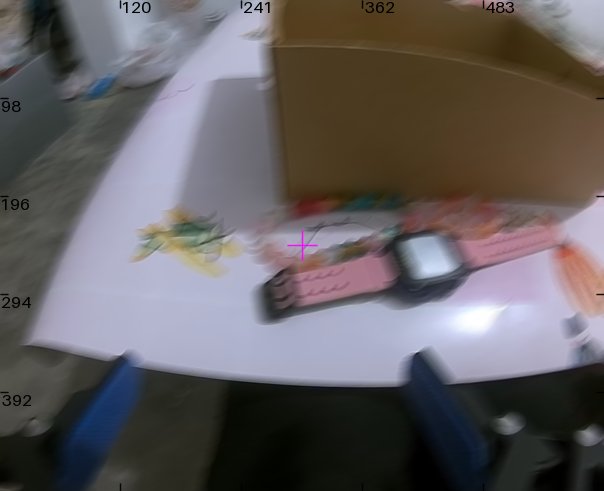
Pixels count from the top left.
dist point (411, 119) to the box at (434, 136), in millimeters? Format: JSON {"estimate_mm": 21}
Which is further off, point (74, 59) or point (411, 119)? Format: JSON {"estimate": "point (74, 59)"}
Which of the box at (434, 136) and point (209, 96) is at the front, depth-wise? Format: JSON {"estimate": "box at (434, 136)"}
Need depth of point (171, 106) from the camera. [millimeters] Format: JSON {"estimate_mm": 315}
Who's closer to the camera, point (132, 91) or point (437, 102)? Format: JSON {"estimate": "point (437, 102)"}
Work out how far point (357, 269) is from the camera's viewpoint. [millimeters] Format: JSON {"estimate_mm": 185}
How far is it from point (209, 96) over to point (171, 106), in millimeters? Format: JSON {"estimate_mm": 42}
